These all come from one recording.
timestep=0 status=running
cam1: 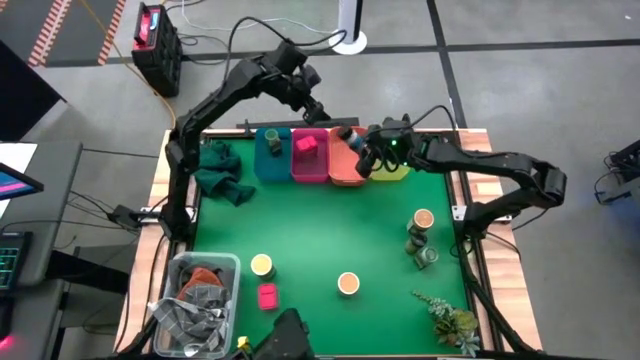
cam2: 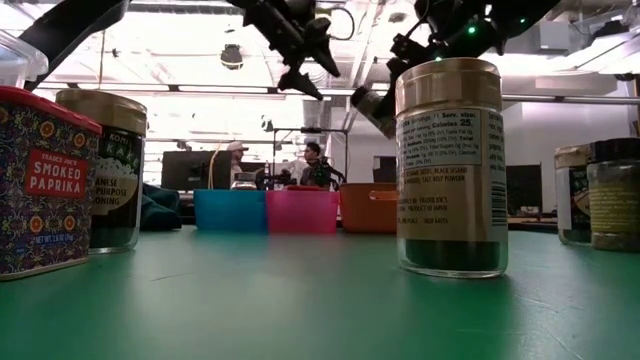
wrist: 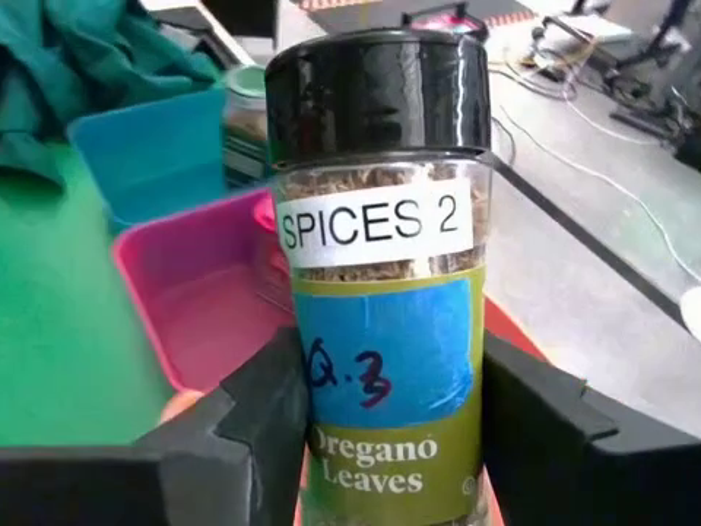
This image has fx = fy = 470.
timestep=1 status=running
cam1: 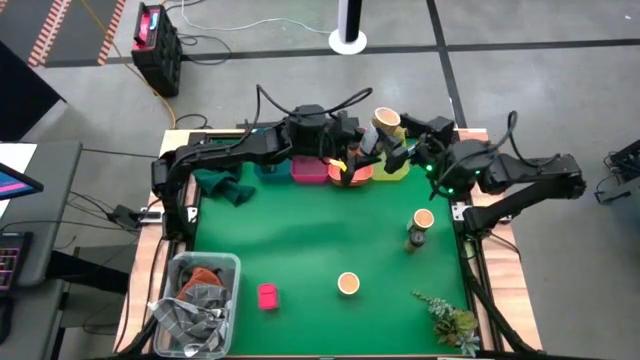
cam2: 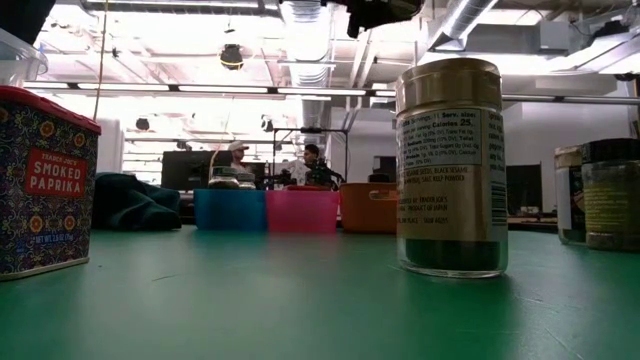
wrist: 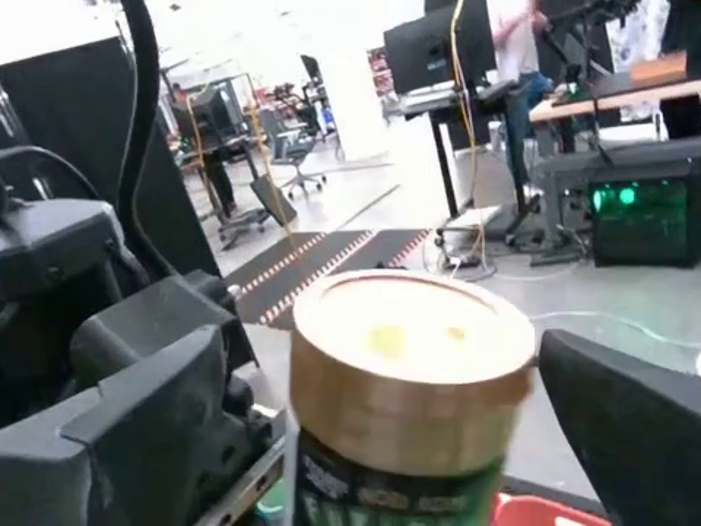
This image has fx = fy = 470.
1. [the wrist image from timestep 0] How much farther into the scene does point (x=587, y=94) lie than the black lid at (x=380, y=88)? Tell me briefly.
258.5 centimetres.
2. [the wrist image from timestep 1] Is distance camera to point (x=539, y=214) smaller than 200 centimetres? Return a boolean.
false
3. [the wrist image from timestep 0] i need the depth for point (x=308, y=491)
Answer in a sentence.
That's 9.5 centimetres.
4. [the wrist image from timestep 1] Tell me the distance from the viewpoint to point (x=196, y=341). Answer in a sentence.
Point (x=196, y=341) sits about 9.4 centimetres away.
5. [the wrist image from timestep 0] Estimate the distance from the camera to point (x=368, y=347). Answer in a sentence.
Point (x=368, y=347) sits about 8.2 centimetres away.
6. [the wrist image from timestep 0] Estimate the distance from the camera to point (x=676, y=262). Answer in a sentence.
I'd estimate 180.0 centimetres.
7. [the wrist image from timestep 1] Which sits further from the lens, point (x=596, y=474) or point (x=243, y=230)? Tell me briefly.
Looks like point (x=243, y=230).
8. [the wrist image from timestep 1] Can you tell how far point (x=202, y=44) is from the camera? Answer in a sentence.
I'd estimate 541.3 centimetres.
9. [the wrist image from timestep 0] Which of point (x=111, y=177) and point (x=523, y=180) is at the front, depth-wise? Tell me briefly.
Point (x=111, y=177), I think.
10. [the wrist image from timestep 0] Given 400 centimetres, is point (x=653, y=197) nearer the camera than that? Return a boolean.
true
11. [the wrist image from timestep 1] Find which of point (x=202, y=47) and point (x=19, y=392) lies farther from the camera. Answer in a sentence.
That would be point (x=202, y=47).
